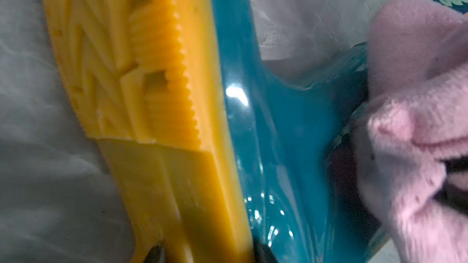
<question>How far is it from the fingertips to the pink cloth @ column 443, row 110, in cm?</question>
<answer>12.0cm</answer>
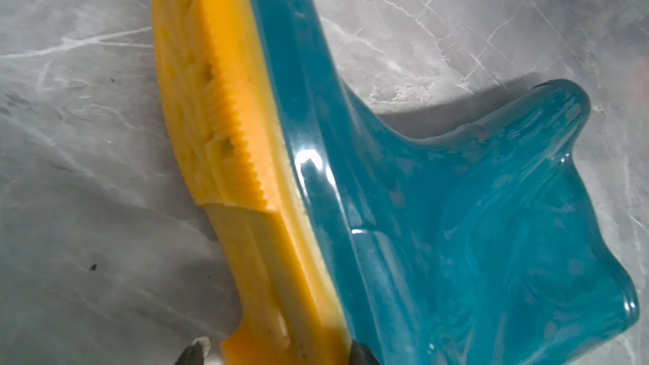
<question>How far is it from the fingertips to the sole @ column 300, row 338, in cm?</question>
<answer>0.8cm</answer>
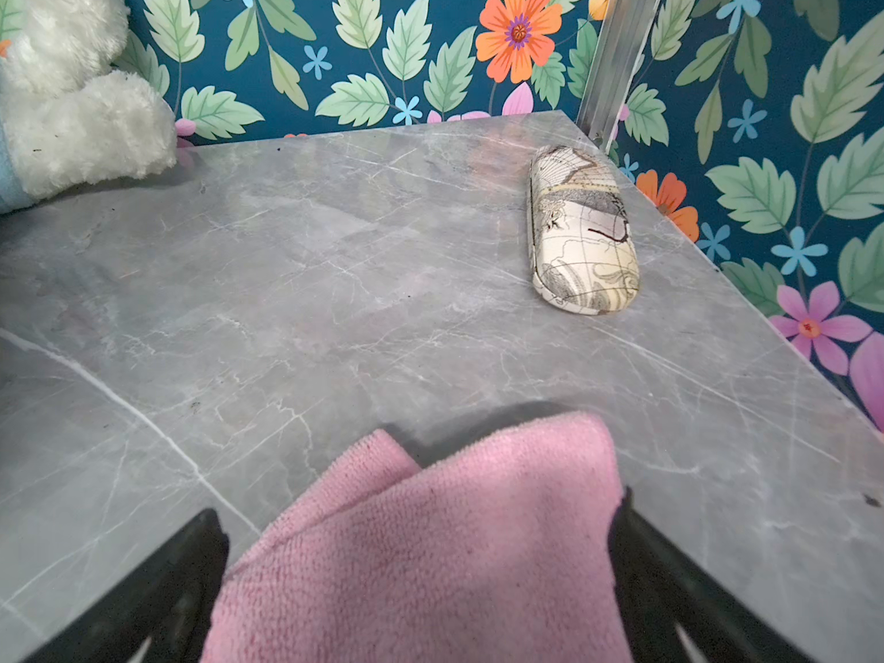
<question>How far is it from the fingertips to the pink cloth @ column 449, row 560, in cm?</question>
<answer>4.6cm</answer>
